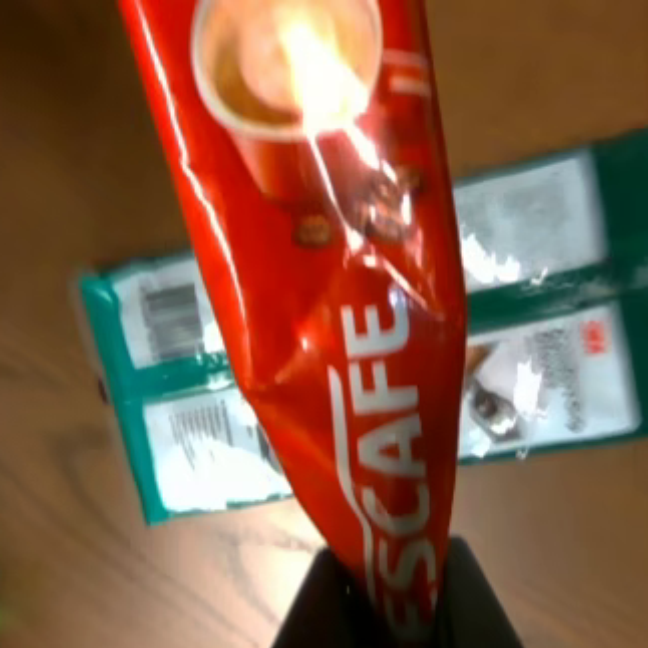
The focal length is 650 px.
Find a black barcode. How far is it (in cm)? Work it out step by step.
Position in the image: (171, 309)
Edge pixels: (166, 287), (180, 358)
Size in pixels = √((180 - 166)² + (358 - 287)²) = 72 px
Real size ≈ 3.8 cm
Distance from the camera = focal length · real size / size in pixels = 650 · 3.8 / 72 = 34.3 cm
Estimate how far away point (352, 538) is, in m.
0.077
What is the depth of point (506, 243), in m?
0.308
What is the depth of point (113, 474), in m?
0.363
